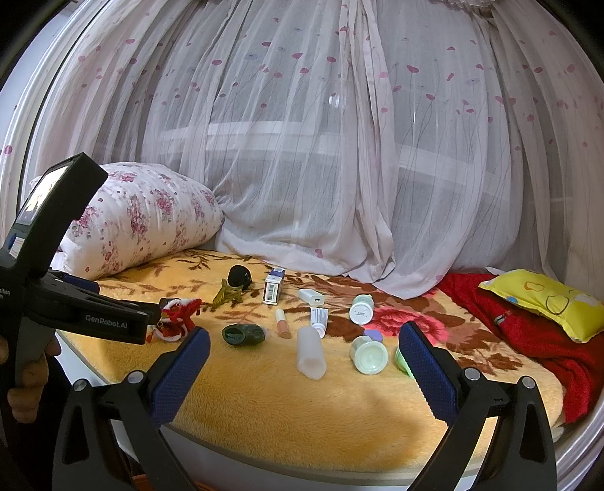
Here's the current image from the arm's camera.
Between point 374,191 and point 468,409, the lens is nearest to point 468,409.
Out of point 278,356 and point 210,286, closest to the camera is point 278,356.
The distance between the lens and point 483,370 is 241 mm.
